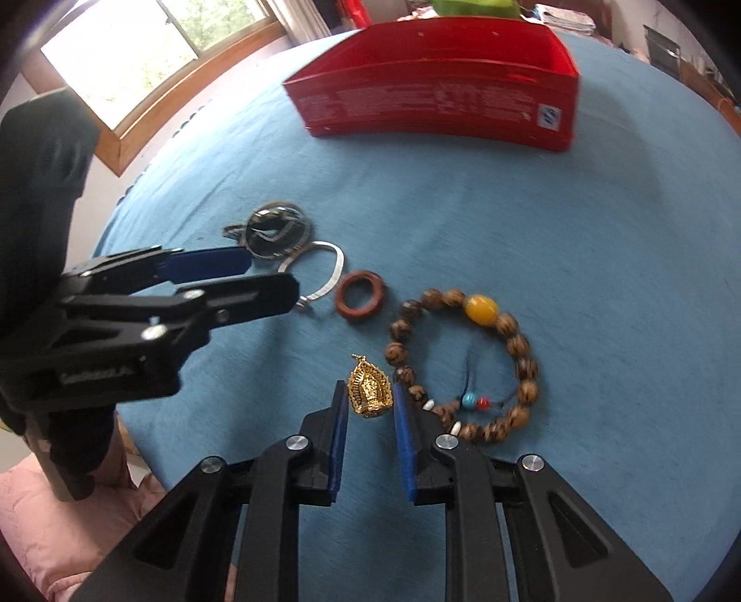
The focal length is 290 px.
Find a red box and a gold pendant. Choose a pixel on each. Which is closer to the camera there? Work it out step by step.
Red box: at (439, 107), depth ≈ 16.6 cm
Gold pendant: at (371, 391), depth ≈ 12.3 cm
Compare the depths: 12.3 < 16.6
Answer: gold pendant
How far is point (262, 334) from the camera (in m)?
0.17
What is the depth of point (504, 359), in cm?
12.3
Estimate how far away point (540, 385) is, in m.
0.11
